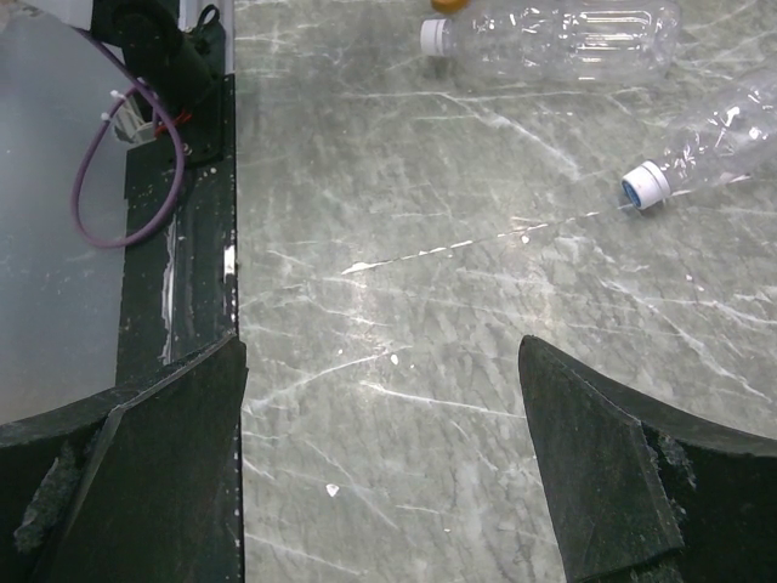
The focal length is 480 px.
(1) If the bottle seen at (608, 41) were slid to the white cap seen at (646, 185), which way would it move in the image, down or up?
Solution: down
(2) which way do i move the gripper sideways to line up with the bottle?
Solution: right
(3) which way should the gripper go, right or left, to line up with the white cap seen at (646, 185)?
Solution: right
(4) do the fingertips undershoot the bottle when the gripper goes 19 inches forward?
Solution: no
